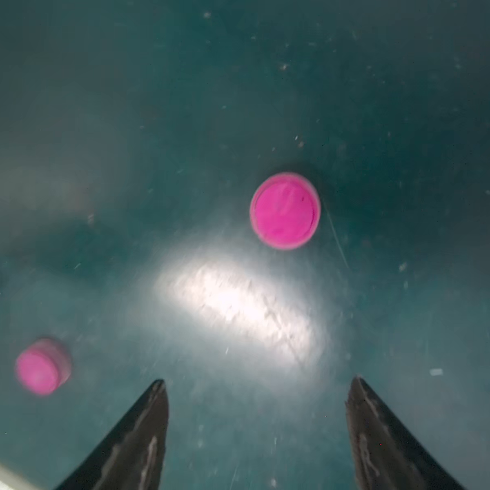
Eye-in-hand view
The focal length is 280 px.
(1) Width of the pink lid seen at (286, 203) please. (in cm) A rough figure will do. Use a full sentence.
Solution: The span of the pink lid seen at (286, 203) from edge to edge is 3 cm.
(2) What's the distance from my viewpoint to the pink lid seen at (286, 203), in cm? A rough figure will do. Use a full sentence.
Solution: The depth of the pink lid seen at (286, 203) is 13 cm.
